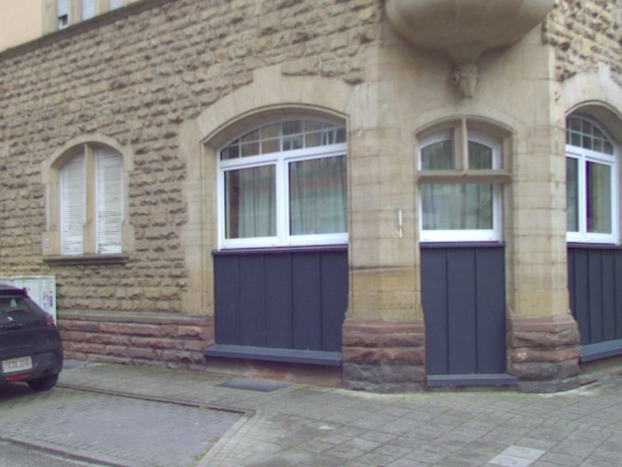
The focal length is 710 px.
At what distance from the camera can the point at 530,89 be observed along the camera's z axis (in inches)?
339

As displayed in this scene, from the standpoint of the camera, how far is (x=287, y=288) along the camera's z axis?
362 inches

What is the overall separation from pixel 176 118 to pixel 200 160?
72 cm

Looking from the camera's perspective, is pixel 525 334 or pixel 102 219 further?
pixel 102 219

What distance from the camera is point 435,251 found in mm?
8517

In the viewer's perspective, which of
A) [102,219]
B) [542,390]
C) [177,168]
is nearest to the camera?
[542,390]

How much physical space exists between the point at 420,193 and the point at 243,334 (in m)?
3.11

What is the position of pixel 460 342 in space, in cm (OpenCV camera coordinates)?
(173, 124, 849)

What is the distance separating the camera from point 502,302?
852 cm

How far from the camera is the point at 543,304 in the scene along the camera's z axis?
27.9ft

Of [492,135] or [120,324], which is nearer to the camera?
[492,135]

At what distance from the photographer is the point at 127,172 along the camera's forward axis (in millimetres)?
10740

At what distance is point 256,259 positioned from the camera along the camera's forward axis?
9537mm

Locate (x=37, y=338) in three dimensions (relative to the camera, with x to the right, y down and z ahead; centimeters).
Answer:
(-329, 122, 827)

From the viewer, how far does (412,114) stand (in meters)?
8.40

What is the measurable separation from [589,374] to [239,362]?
4.30 metres

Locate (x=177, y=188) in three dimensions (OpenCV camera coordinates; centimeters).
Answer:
(-193, -64, 1013)

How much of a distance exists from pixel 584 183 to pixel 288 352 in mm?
4478

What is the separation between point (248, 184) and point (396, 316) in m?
3.16

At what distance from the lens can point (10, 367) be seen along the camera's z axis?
7.96 meters

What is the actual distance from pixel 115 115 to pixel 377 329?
5434 mm

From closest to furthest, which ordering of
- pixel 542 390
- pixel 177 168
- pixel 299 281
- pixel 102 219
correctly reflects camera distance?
pixel 542 390 < pixel 299 281 < pixel 177 168 < pixel 102 219

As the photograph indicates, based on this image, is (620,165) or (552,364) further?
(620,165)
